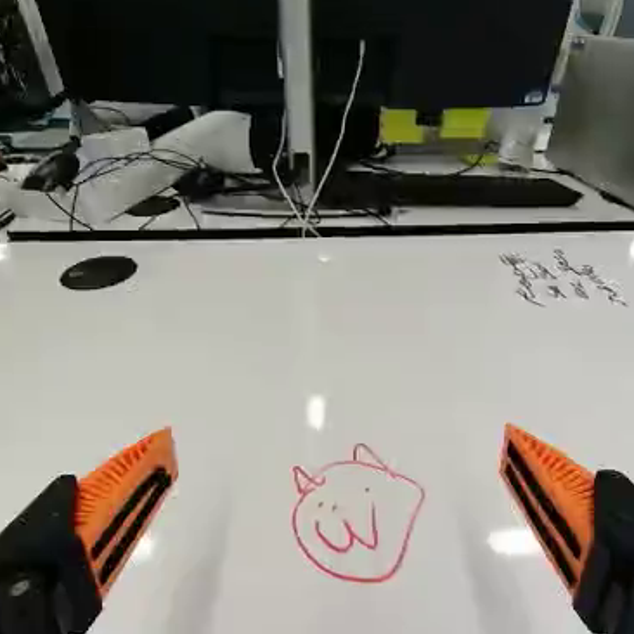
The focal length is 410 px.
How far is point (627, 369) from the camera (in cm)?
38.6
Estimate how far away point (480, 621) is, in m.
0.222
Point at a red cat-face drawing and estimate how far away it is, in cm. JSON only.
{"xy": [359, 517], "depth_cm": 27.0}
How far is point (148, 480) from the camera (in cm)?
15.9
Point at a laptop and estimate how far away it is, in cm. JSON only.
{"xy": [629, 116], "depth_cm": 66.3}
